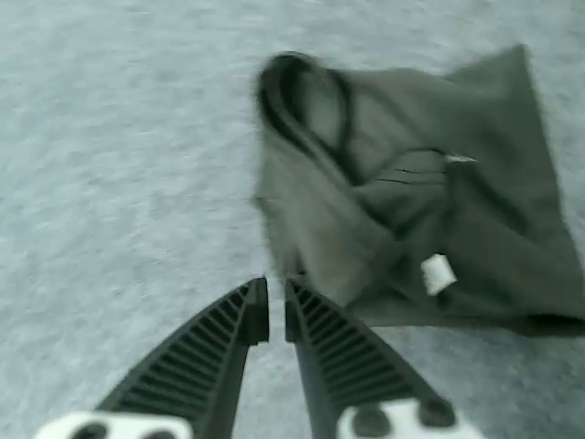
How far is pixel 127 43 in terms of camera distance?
0.325m

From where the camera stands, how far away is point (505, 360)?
8.54 inches

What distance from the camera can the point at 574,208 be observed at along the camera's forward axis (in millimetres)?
227

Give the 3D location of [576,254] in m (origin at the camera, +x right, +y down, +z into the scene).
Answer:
(0.152, 0.018, 0.220)

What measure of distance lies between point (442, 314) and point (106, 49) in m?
0.312

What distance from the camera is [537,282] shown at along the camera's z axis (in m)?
0.219

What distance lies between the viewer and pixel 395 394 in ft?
0.269

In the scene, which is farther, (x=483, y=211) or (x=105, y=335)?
(x=105, y=335)

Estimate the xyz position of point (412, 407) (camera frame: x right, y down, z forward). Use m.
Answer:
(0.023, 0.035, 0.077)

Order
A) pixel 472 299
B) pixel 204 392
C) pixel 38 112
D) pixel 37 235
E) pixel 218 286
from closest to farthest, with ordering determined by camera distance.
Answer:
pixel 204 392 < pixel 472 299 < pixel 218 286 < pixel 37 235 < pixel 38 112

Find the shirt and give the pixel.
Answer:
(411,210)

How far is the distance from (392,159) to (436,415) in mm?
183

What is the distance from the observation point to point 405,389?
3.28 inches

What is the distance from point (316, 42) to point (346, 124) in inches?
3.05

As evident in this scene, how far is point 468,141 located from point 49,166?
0.958 ft

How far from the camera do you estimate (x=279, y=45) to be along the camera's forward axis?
0.293 metres

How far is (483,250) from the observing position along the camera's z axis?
226 mm

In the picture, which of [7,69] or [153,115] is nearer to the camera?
[153,115]
